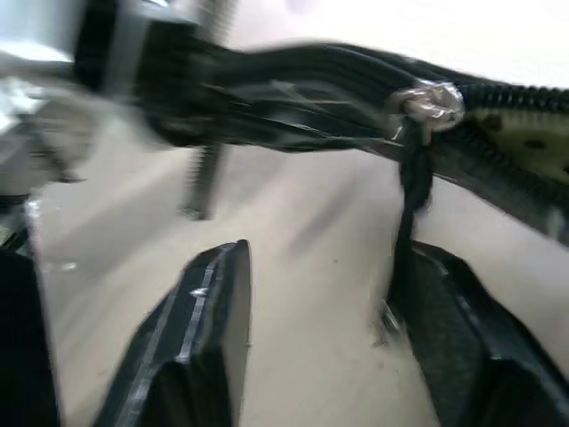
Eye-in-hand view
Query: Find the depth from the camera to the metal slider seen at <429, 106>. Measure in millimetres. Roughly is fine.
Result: 80 mm.
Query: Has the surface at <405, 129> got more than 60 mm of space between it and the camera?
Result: Yes.
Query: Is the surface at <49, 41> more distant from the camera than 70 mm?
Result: Yes.
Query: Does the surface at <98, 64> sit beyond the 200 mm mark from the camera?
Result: No.
